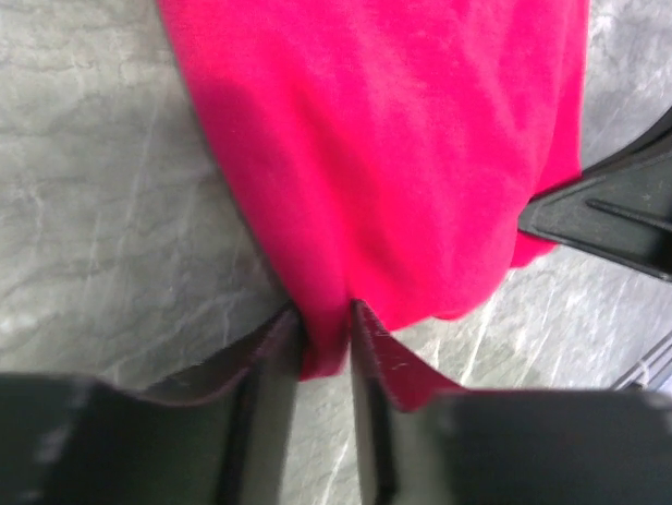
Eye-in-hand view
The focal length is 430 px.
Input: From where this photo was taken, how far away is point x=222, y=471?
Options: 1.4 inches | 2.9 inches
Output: 2.9 inches
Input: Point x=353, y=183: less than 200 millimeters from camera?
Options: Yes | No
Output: Yes
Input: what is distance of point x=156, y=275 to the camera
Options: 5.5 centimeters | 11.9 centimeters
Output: 11.9 centimeters
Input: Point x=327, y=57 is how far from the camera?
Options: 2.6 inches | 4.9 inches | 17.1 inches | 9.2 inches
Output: 4.9 inches
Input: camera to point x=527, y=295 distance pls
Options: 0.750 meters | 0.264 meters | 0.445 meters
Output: 0.264 meters
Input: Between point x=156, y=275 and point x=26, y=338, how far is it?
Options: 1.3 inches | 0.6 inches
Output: 1.3 inches
